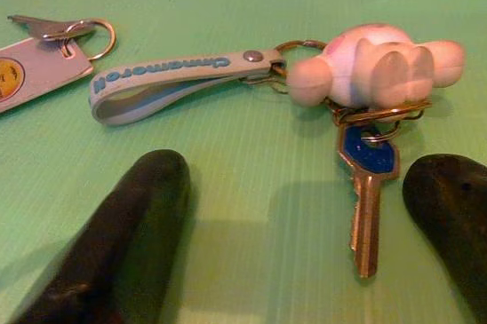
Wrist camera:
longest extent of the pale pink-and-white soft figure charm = 5.3 centimeters
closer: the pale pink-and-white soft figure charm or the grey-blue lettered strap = The pale pink-and-white soft figure charm
